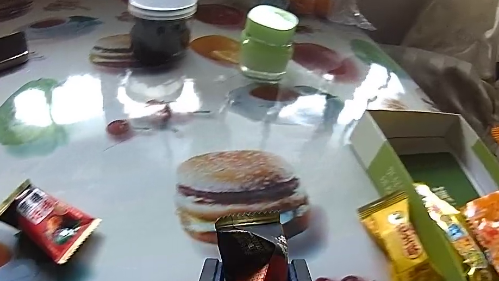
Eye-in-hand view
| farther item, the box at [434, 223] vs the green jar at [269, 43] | the green jar |
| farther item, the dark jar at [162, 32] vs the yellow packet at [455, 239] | the dark jar |
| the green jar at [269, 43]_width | 5.1cm |
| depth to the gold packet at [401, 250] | 20.2cm |
